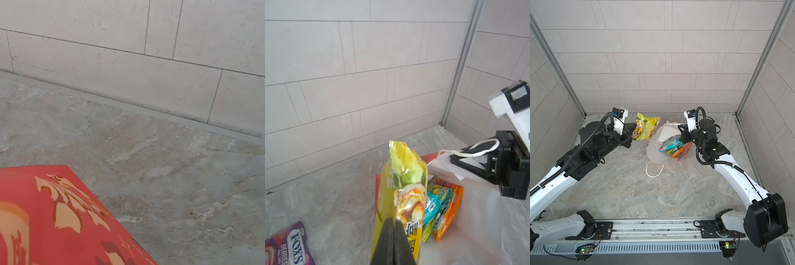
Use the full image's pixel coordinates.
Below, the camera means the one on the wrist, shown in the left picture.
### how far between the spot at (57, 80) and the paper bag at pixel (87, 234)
Close to 48.8 cm.

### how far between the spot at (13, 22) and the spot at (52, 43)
Close to 7.9 cm.

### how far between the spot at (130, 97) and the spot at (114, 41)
Close to 9.8 cm.

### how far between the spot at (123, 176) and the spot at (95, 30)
Close to 20.6 cm.

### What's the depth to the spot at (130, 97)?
The depth is 58.8 cm.

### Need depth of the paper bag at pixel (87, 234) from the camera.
Maybe 15.7 cm.

